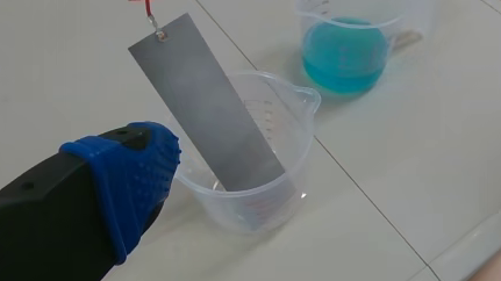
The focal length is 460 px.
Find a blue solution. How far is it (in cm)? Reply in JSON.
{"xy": [344, 59], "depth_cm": 37.2}
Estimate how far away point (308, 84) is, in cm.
41.2
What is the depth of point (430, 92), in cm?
41.1
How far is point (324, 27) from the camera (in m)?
0.354
